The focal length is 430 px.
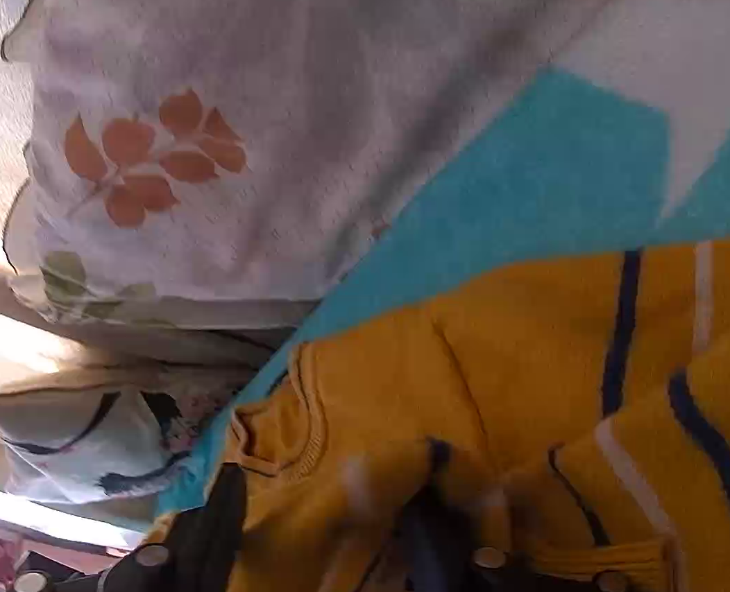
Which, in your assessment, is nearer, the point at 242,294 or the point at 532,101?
the point at 532,101

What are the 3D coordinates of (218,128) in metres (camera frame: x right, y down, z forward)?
(-0.052, -0.064, 0.144)

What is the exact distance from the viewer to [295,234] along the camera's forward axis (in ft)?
0.65

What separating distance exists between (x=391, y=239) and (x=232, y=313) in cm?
12.5

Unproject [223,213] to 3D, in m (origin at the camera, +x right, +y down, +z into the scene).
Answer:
(-0.061, -0.038, 0.179)

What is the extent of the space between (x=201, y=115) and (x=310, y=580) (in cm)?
15.4

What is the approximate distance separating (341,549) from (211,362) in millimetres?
353

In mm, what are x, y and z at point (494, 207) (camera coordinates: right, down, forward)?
(41, -29, 131)

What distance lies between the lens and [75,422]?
0.32 metres

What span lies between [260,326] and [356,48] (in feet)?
0.63

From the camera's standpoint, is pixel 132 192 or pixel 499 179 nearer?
pixel 499 179

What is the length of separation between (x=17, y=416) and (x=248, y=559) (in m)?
0.34

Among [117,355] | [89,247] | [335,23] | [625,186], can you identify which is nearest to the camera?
[625,186]

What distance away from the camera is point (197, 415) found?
41.6cm

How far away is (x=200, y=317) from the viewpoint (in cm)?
25.4

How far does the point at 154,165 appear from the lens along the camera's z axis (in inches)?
5.92

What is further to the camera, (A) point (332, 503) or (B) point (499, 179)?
(B) point (499, 179)

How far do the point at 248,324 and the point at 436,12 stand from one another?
21.5cm

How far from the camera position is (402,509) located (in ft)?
0.29

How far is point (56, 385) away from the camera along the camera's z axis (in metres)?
0.33

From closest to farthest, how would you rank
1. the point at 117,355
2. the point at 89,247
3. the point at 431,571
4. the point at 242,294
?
1. the point at 431,571
2. the point at 89,247
3. the point at 242,294
4. the point at 117,355

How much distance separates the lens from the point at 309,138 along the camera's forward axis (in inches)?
6.11

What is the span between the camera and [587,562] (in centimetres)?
6.8
